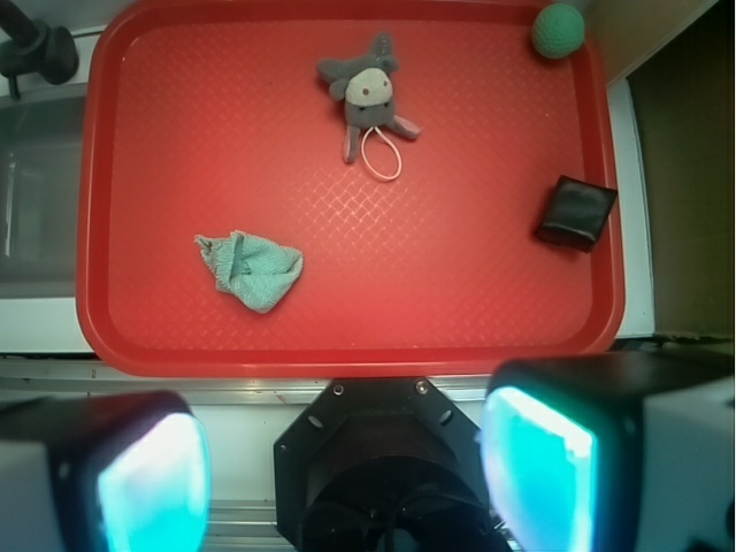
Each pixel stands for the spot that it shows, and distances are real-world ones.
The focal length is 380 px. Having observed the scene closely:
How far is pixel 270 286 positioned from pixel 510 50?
0.280 m

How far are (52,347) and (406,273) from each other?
0.297 meters

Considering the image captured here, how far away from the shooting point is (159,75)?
30.3cm

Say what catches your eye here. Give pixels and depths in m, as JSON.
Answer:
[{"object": "green ball", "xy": [558, 29], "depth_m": 0.276}, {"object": "red tray", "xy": [346, 351], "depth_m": 0.288}]

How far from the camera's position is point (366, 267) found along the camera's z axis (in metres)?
0.294

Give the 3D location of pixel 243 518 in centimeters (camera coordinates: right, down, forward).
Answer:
(-8.2, 18.3, 28.4)

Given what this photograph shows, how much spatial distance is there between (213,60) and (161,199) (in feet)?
0.407

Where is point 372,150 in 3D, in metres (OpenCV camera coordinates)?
(0.018, -0.105, 0.302)

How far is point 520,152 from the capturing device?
0.302 m

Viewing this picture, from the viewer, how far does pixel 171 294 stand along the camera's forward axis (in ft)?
0.956

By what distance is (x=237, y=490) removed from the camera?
0.936 ft

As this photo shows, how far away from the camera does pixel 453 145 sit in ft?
0.991

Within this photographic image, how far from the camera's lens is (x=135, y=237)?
294 mm

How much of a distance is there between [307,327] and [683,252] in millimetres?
293

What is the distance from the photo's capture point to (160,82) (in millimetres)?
303
